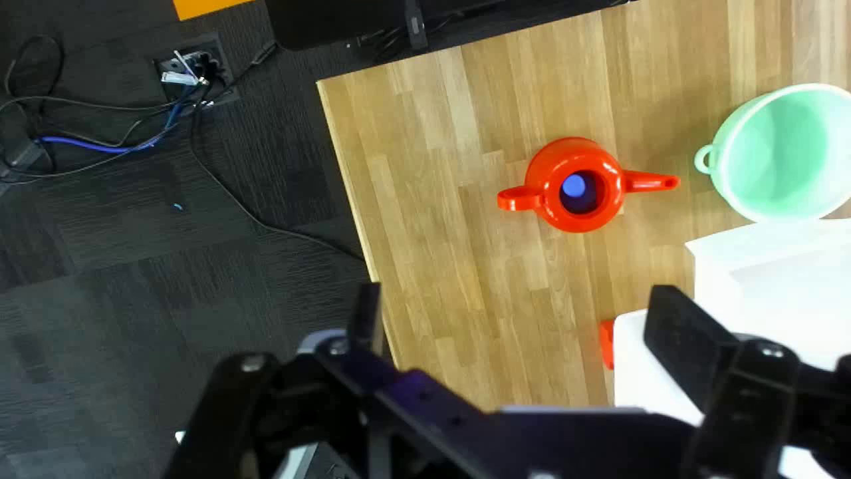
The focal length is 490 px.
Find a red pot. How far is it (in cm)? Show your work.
Pixel: (550, 183)
Endpoints: (572, 232), (602, 148)
Apparent size = sqrt((602 - 572)^2 + (232 - 148)^2) = 89 px
Actual size ≈ 9.9 cm
Depth = focal length * actual size / apparent size = 490 * 9.9 / 89 = 54.5 cm
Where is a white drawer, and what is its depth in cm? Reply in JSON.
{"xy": [764, 242], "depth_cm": 36.1}
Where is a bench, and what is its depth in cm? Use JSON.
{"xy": [426, 199], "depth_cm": 64.3}
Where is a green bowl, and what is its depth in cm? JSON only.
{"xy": [785, 153], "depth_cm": 60.7}
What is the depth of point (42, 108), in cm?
140.6
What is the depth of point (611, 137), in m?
0.61
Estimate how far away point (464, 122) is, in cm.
61.0
